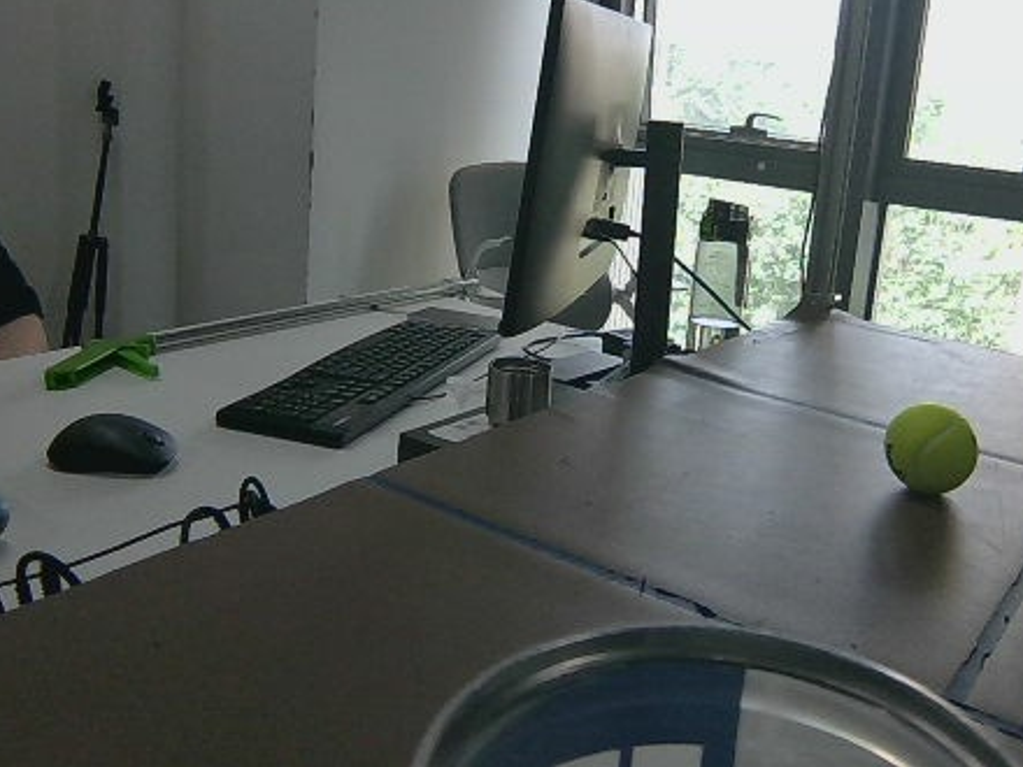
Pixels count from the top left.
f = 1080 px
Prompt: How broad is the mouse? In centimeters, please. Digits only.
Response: 5.3

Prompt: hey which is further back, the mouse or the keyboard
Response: keyboard

